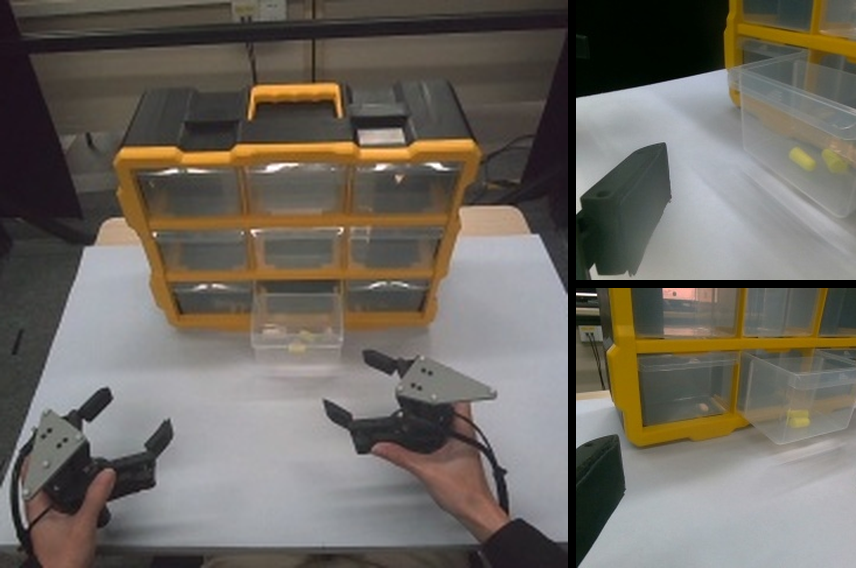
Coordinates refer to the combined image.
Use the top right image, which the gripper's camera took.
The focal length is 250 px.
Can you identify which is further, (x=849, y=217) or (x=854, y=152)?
(x=849, y=217)

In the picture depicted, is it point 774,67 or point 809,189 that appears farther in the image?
point 774,67

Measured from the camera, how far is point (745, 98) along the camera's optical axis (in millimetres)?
208

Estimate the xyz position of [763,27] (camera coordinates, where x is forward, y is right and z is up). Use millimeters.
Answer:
(287, 55, 130)

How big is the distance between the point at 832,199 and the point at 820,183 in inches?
0.50

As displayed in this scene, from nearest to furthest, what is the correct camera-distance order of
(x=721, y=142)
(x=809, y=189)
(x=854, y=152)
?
(x=854, y=152)
(x=809, y=189)
(x=721, y=142)

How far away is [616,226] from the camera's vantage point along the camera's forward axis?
2.66 inches

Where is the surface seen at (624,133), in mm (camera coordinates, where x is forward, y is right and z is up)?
(331, -112, 8)

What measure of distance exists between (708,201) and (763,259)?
0.070 m

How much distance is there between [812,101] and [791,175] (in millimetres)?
71

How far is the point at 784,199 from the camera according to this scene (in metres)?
0.212

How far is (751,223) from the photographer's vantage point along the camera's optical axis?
194mm

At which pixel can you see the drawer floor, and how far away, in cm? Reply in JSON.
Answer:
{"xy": [805, 134], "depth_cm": 16.0}

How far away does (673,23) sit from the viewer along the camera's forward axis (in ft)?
2.297

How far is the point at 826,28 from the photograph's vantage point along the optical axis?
22.2 centimetres

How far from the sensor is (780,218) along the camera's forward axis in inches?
7.68

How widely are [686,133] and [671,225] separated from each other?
14.4 cm

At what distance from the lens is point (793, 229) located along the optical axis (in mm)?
185
